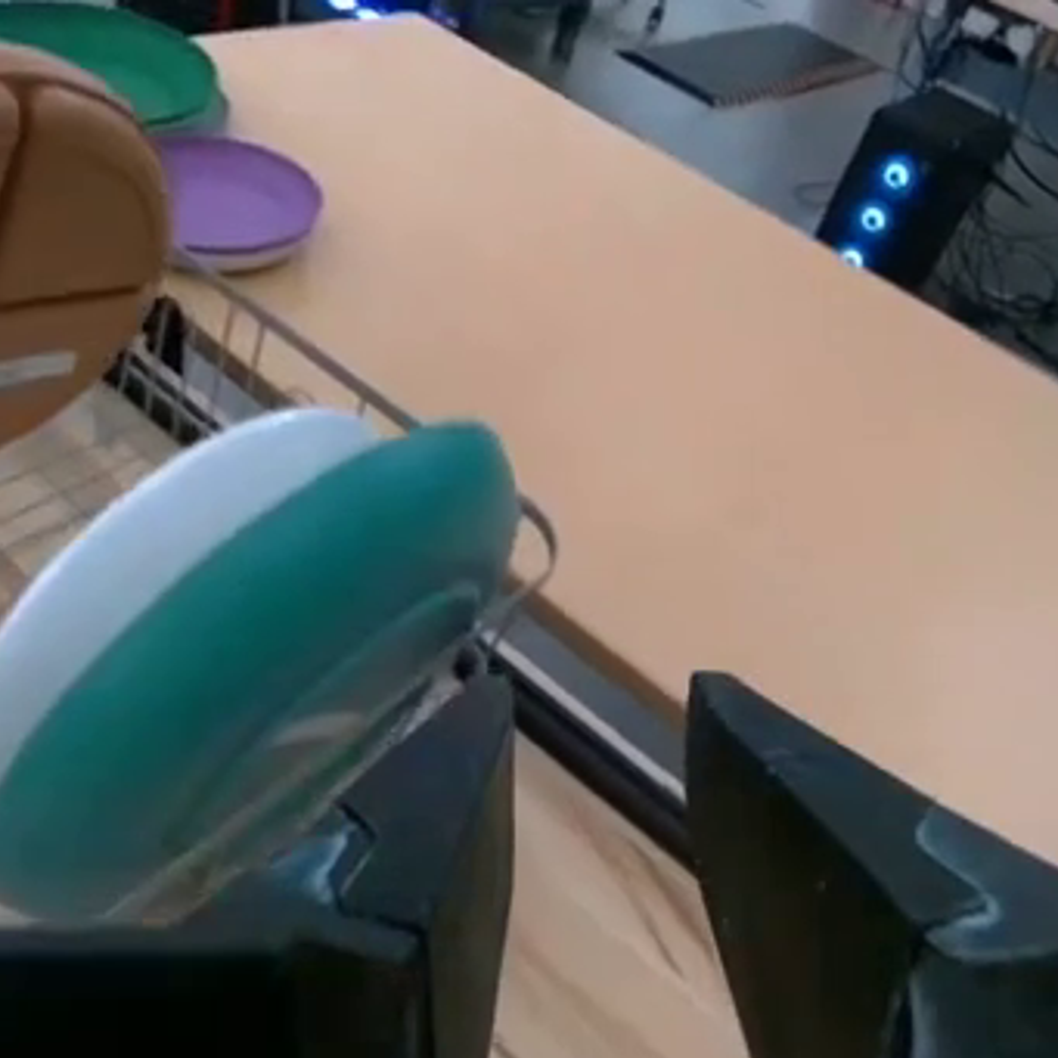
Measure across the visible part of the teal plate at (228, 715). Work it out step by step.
Actual size: about 21.3 cm
Edge pixels: (26, 910), (501, 455)
Size in pixels = sqrt((501 - 26)^2 + (910 - 455)^2) = 658 px
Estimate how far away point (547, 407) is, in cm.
79.4
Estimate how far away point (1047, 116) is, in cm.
267.1
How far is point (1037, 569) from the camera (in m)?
0.818
